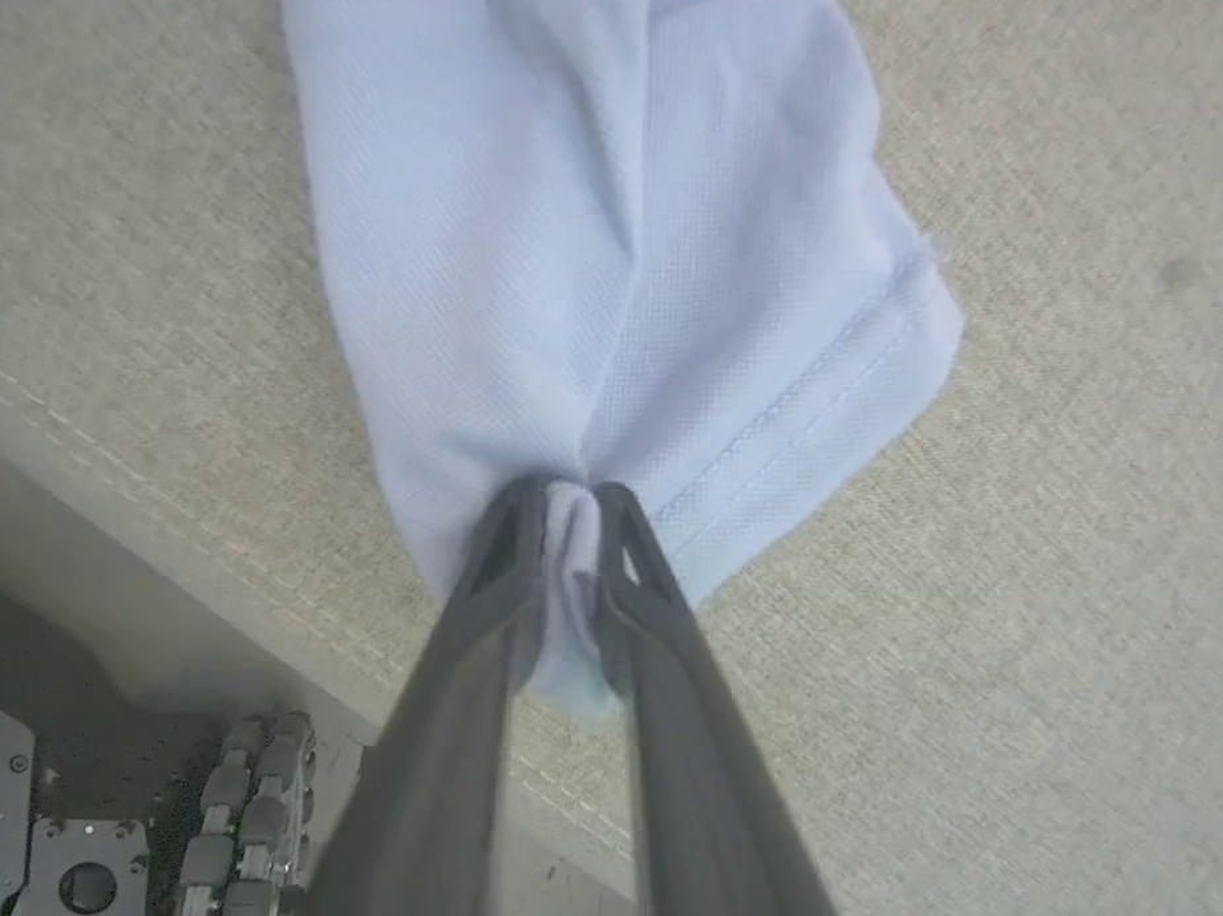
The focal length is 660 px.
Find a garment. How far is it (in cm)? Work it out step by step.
Location: (643, 307)
Opposite edges: (349, 363), (900, 209)
Size in the image = sqrt((900 - 349)^2 + (363 - 209)^2) = 572 px
True size ≈ 10.4 cm
Distance = focal length * true size / size in the image = 660 * 10.4 / 572 = 12.0 cm
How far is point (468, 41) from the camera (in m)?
0.109
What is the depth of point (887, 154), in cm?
13.6
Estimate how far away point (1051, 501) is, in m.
0.154
